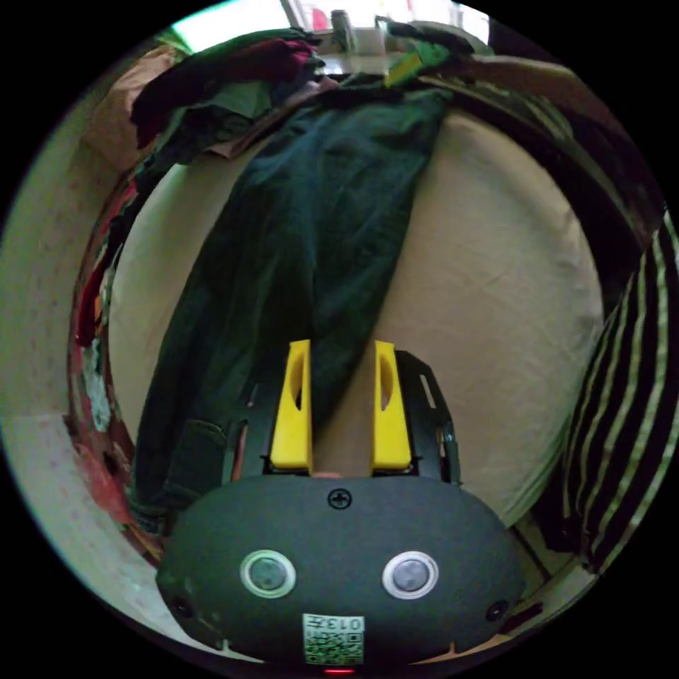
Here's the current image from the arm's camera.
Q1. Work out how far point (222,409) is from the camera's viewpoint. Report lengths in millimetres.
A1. 275 mm.

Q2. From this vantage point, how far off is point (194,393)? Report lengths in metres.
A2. 0.287 m.

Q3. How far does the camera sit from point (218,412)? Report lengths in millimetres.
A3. 276 mm.

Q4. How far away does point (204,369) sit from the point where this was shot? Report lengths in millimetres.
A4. 285 mm.

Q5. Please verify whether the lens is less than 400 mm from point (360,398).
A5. Yes.

